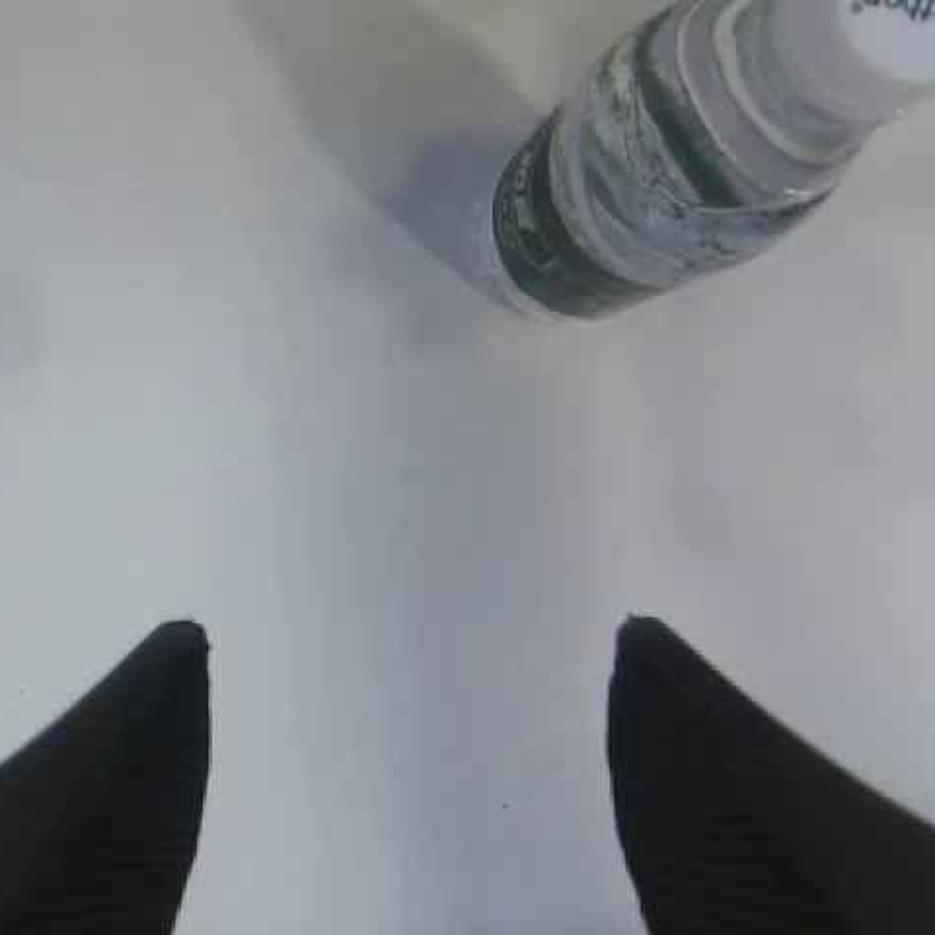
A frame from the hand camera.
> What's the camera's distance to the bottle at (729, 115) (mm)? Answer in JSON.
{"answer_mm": 179}
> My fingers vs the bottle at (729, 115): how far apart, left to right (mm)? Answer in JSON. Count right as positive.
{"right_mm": 59}
